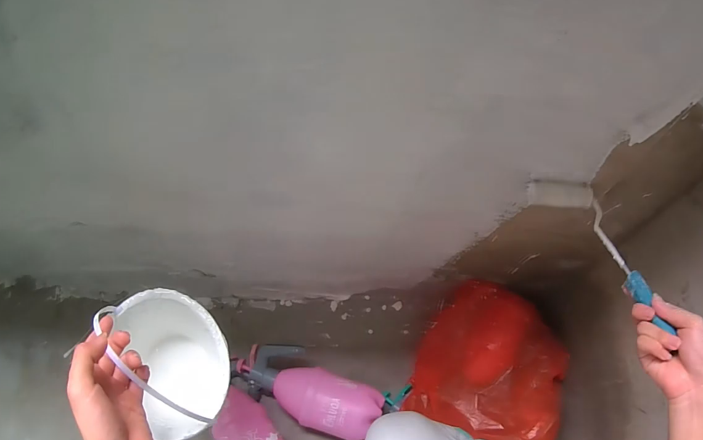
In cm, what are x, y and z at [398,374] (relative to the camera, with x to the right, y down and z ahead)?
(10.1, 36.0, 82.7)

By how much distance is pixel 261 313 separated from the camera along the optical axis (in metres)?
0.87

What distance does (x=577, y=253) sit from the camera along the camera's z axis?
69.9 cm

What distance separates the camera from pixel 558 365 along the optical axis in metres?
0.70

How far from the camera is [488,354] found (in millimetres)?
740

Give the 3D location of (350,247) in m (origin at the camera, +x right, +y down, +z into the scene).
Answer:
(-0.001, 0.051, 0.698)

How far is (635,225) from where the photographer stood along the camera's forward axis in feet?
1.81

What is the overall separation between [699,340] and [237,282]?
81.7cm

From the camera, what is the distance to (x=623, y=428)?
1.764 feet

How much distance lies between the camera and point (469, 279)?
0.81m

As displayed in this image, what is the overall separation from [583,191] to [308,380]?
593 millimetres

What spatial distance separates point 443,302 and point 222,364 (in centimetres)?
61.5

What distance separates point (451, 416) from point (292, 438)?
0.36m

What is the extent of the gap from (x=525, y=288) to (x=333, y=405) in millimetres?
590

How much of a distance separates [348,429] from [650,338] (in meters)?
0.56

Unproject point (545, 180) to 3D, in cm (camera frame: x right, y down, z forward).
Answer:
(27.0, -6.1, 48.4)

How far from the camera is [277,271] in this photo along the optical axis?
0.76 m

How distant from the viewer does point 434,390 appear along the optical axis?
741 mm
